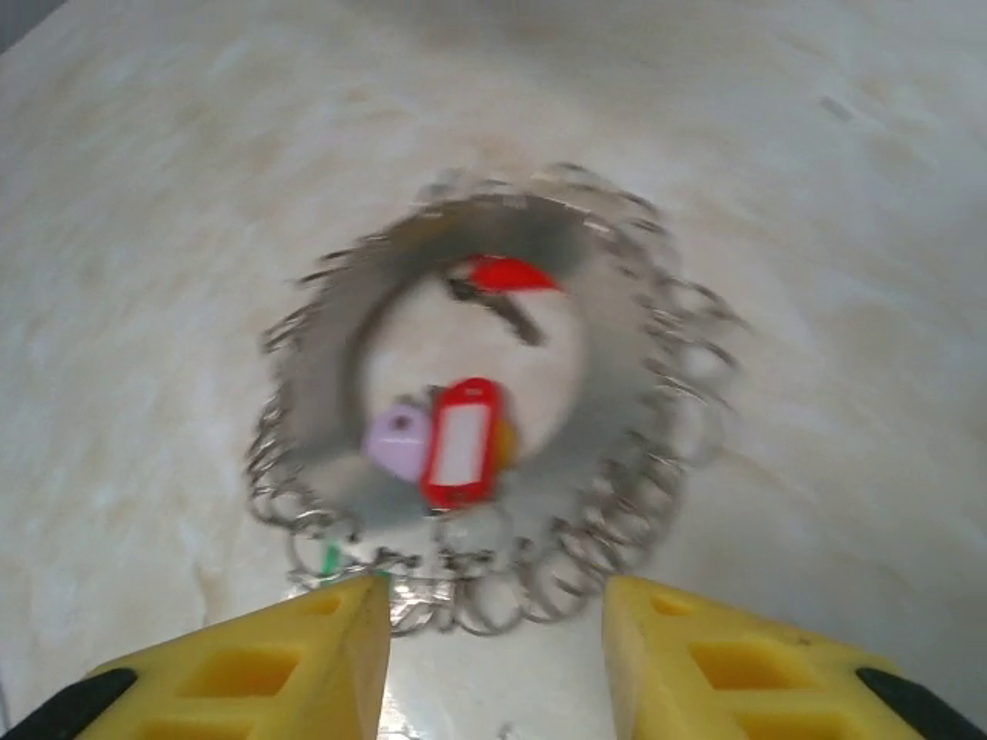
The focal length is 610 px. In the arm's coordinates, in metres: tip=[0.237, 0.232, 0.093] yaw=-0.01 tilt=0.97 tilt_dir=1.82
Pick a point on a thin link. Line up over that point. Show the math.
Thin link: pixel (597, 546)
Going straight down, the gripper lands at: (605, 640)
Error right in the image ≈ 0.000 m
Error up in the image ≈ 0.025 m
Image right, in the arm's axes = (cos(yaw), sin(yaw)) = (cos(-0.01), sin(-0.01)) = (1.000, -0.010)
Image up, in the arm's axes = (-sin(yaw), cos(yaw)) = (0.010, 1.000)
Move = error right × image right + error up × image up = 0.000 × (1.000, -0.010) + 0.025 × (0.010, 1.000) = (0.000, 0.025) m
New position = tip + move = (0.237, 0.232) + (0.000, 0.025) = (0.237, 0.257) m
Distance to move = √(0.000² + 0.025²) = 0.025 m
Lined up before the move (within 0.02 m)? 0.025 ≥ 0.02, so no
